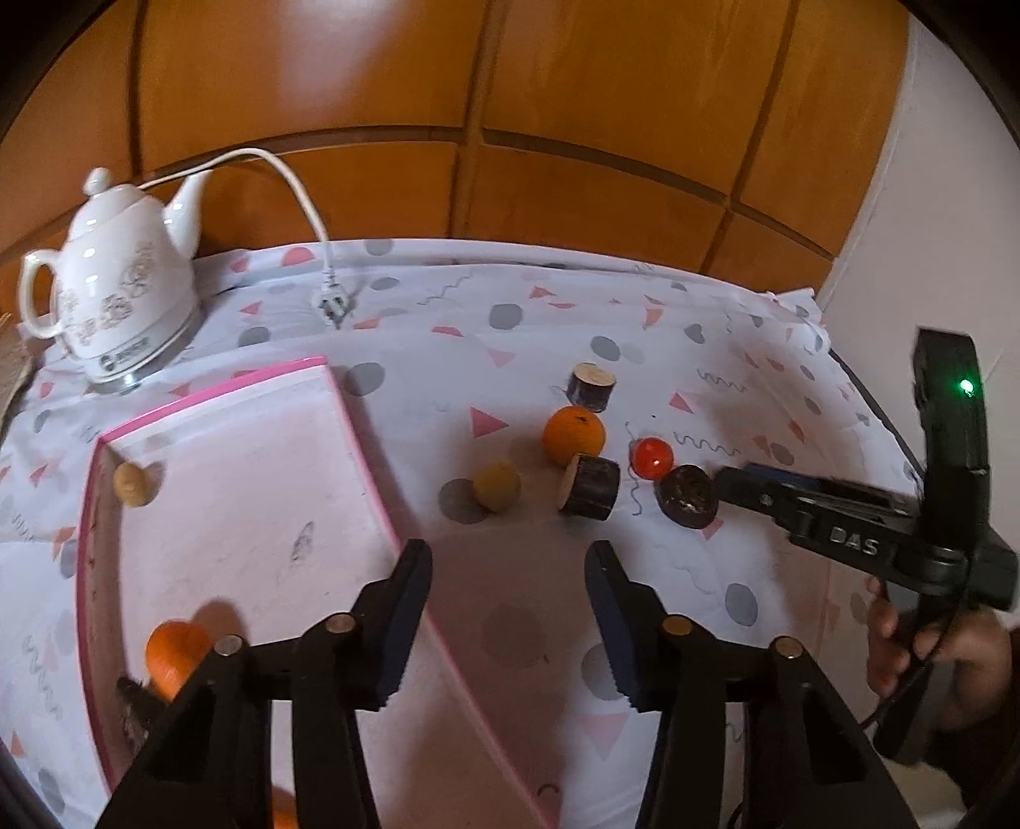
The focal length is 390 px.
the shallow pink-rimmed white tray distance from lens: 17.7 cm
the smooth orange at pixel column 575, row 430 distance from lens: 23.2 cm
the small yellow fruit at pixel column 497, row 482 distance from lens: 20.8 cm
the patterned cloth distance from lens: 29.7 cm
